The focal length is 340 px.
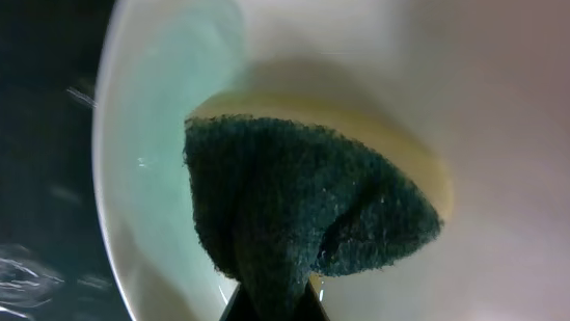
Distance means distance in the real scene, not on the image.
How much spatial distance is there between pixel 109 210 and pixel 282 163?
0.06 m

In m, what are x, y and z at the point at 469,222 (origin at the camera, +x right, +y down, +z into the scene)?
(0.057, 0.019, 0.104)

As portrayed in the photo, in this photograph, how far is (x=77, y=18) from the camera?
0.286ft

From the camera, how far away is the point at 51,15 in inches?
3.35

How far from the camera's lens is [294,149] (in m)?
0.09

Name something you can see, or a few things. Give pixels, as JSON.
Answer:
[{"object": "green sponge", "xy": [298, 216]}]

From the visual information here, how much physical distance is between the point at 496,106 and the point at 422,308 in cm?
6.8

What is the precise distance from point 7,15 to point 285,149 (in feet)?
0.25

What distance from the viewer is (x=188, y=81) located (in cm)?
9.7

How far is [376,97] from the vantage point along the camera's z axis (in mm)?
96

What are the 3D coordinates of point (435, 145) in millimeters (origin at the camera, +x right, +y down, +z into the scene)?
(43, -4, 97)

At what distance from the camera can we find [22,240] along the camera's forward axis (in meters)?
0.10

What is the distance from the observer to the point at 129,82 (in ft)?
0.31

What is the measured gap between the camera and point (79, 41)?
88 mm

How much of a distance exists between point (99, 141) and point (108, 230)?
0.03 m
